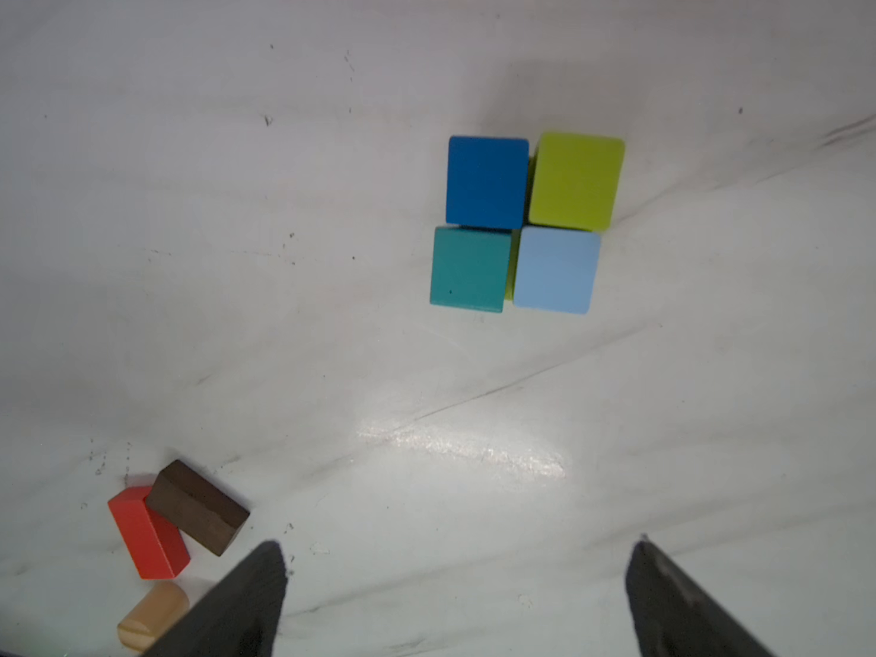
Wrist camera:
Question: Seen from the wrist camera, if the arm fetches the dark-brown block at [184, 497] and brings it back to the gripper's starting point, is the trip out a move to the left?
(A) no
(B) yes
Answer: (B) yes

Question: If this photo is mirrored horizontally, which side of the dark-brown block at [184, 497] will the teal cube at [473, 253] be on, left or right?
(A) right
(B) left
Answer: (B) left

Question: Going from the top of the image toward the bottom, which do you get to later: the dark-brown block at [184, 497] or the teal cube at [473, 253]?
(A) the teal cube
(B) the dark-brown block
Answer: (B) the dark-brown block

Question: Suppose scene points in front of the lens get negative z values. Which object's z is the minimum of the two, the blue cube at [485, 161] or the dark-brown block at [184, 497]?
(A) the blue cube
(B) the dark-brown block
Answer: (B) the dark-brown block

